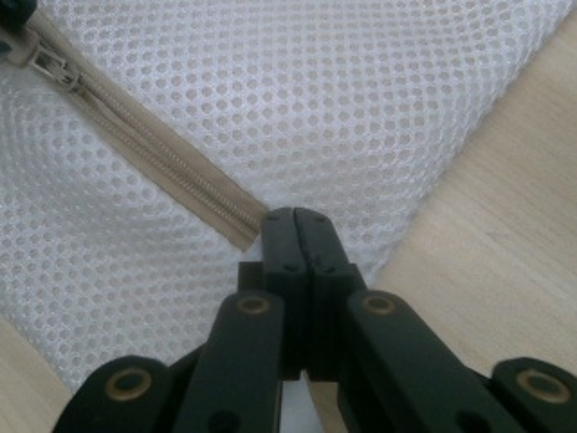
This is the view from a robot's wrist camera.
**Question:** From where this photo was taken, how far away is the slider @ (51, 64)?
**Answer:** Its depth is about 0.119 meters.

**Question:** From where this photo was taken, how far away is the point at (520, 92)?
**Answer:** Its depth is about 0.122 meters.

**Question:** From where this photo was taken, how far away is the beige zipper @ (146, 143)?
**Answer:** Its depth is about 0.117 meters.

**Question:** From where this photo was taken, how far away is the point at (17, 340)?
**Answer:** Its depth is about 0.113 meters.

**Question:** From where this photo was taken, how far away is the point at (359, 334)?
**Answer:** Its depth is about 0.061 meters.

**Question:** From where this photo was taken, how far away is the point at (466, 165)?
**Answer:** Its depth is about 0.119 meters.

